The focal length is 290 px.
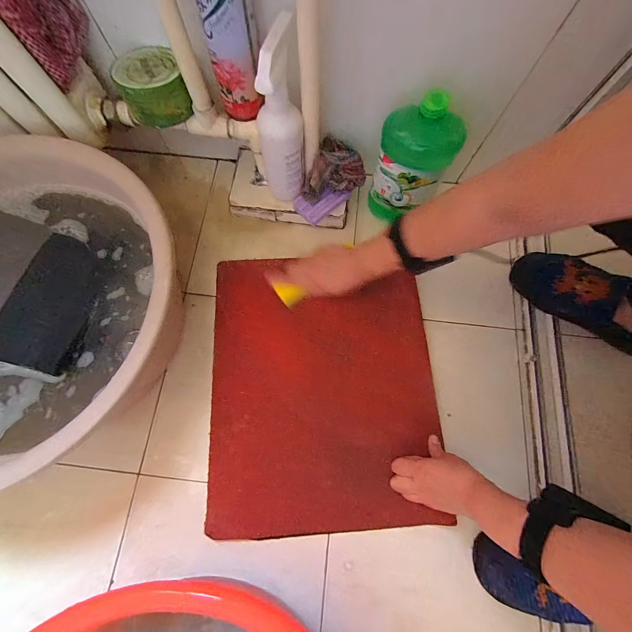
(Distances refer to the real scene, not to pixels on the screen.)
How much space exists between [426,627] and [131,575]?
1.369ft

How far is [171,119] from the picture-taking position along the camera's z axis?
432 millimetres

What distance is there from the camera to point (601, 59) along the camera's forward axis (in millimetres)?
371

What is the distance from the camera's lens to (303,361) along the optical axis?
515mm

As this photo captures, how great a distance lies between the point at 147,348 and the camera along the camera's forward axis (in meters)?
0.359

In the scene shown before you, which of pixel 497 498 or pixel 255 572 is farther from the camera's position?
pixel 255 572

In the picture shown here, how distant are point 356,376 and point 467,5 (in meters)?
0.546

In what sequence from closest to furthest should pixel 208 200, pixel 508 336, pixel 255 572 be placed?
pixel 255 572 < pixel 508 336 < pixel 208 200

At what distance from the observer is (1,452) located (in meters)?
0.363

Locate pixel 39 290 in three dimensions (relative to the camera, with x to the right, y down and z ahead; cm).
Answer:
(-40.5, -3.7, 42.1)

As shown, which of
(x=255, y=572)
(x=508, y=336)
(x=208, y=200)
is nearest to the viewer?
(x=255, y=572)

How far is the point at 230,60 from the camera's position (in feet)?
1.203

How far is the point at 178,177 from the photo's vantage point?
59.3cm

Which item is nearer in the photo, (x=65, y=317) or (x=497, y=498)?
(x=497, y=498)

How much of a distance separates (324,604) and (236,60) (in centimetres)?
74.0

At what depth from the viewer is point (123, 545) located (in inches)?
16.32

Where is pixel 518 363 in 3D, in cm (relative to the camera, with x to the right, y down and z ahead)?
(34.9, 8.2, 49.5)

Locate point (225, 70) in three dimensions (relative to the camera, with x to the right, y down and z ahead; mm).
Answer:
(-119, -323, 379)

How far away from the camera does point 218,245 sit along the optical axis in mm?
560

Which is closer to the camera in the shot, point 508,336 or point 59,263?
point 59,263

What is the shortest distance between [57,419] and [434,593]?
569 mm

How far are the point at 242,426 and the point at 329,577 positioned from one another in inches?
9.68

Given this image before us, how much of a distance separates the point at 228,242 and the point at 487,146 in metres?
0.502
